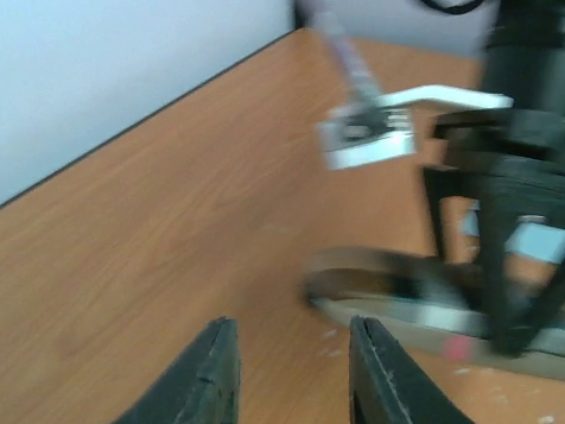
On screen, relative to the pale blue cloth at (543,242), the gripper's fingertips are lower.
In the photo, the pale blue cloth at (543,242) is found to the right of the gripper.
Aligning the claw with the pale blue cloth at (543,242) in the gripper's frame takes 22.9 centimeters right and 15.8 centimeters down.
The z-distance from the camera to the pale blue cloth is 42.1 centimeters.
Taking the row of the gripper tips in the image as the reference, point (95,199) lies above it.
